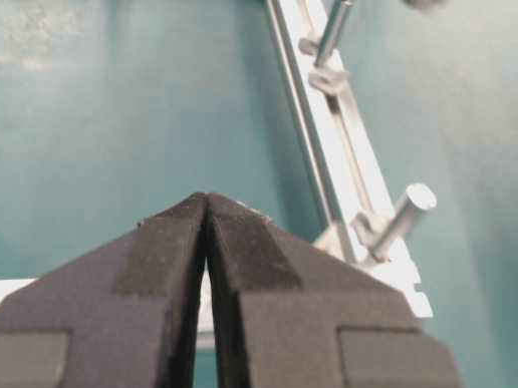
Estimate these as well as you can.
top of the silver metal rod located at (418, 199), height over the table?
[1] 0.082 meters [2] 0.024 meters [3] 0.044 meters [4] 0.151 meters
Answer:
1
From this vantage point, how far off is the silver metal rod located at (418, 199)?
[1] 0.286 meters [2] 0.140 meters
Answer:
1
